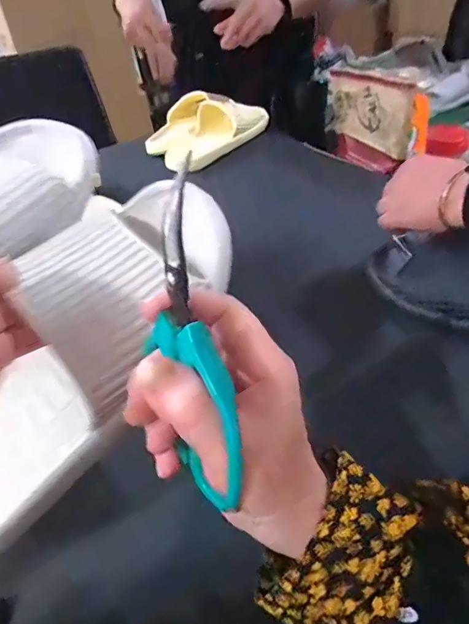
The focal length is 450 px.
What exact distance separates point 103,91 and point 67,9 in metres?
0.293

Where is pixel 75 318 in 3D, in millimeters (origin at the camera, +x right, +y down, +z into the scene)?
(-91, 4, 256)

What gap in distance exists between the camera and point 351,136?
2.841 feet

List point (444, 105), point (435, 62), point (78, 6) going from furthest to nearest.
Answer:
1. point (435, 62)
2. point (78, 6)
3. point (444, 105)

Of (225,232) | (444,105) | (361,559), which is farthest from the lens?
(444,105)

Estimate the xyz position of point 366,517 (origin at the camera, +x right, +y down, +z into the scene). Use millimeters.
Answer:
(61, 95, 207)

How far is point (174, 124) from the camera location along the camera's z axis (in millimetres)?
951

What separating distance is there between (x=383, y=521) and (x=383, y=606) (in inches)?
1.60

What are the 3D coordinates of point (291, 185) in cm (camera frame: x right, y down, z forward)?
(11.6, -25.7, 90.9)

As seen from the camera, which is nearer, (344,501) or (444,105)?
(344,501)

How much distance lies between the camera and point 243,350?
8.26 inches

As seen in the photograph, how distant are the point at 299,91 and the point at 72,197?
0.799 metres

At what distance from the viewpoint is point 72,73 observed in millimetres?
1108

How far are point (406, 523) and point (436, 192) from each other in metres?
0.329

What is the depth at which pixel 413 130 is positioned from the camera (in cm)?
74.5

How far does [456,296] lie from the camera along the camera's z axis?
1.465ft

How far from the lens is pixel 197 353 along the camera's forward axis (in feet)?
0.607

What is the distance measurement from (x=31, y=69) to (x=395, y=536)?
4.111 ft

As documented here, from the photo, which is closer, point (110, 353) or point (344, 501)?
point (344, 501)

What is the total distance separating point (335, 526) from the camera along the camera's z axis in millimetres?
206

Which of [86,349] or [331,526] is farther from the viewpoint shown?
[86,349]

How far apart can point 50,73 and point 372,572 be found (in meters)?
1.249

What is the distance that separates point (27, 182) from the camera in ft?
0.894
